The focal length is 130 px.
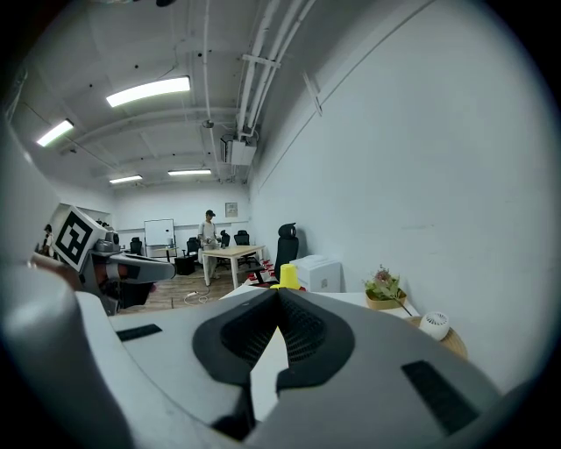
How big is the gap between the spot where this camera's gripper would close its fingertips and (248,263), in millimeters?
4342

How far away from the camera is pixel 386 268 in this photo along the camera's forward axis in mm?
585

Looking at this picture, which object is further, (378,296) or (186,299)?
(186,299)

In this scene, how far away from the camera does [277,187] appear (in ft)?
6.943

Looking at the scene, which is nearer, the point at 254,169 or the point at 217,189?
the point at 254,169

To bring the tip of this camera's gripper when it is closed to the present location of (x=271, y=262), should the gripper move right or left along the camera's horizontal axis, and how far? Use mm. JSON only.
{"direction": "left", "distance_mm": 151}

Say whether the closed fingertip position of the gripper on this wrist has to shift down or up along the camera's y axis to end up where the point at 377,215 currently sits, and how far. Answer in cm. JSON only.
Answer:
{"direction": "up", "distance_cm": 9.0}

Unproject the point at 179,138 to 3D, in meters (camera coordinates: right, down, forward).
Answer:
(-2.428, -2.042, 2.456)

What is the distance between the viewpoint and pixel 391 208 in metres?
0.557

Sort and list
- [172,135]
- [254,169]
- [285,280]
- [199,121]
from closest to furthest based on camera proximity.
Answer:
[285,280] < [199,121] < [172,135] < [254,169]

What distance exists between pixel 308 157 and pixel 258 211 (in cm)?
258.0

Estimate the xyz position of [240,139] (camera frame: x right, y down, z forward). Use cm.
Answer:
(-76.3, -163.0, 233.7)

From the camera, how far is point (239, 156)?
2.898 metres

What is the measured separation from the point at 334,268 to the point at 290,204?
3.308 feet

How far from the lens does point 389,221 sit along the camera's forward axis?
57.0 centimetres

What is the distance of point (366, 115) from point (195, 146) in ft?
12.740

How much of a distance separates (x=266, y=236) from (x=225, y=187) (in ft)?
10.406

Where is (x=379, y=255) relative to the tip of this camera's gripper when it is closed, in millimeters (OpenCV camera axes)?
(570, 135, 519)

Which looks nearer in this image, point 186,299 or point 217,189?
point 186,299

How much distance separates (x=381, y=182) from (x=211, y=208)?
5.097 meters

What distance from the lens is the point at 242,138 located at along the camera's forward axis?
7.910ft

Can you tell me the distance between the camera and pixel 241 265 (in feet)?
13.283

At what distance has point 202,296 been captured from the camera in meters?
2.017

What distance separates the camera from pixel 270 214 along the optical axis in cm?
255.6

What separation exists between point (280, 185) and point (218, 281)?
8.289 feet

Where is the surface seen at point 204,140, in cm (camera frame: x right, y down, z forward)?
(-189.0, -206.6, 280.8)

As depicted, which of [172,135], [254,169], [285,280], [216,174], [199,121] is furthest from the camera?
[216,174]
